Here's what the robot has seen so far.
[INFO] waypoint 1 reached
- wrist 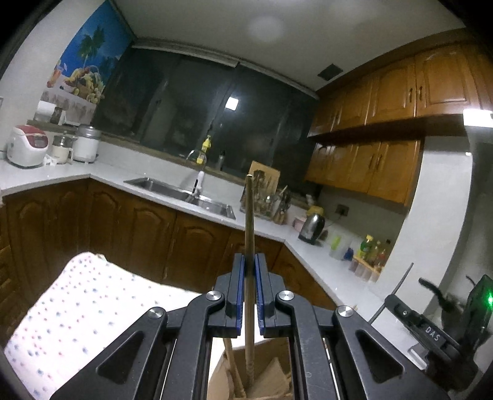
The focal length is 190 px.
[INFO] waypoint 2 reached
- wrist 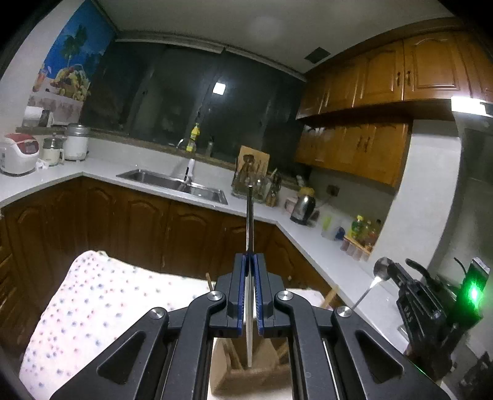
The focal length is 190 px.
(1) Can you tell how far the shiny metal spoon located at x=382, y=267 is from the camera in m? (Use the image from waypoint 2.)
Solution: 0.22 m.
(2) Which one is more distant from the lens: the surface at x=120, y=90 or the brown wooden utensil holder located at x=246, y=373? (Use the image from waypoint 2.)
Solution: The surface at x=120, y=90.
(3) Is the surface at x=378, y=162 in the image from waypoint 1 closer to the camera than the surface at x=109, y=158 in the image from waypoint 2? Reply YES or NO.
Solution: YES.
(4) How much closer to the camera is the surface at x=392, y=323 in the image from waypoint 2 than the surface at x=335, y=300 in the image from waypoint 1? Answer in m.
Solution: 0.20 m.
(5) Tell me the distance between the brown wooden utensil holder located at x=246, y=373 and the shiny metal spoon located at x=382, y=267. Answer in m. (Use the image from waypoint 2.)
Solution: 0.25 m.
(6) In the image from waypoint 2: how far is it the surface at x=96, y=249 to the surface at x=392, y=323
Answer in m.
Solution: 1.78 m.
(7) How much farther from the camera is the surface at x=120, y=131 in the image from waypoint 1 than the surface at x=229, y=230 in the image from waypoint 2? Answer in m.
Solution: 0.24 m.
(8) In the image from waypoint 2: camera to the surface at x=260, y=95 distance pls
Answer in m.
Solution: 1.71 m.
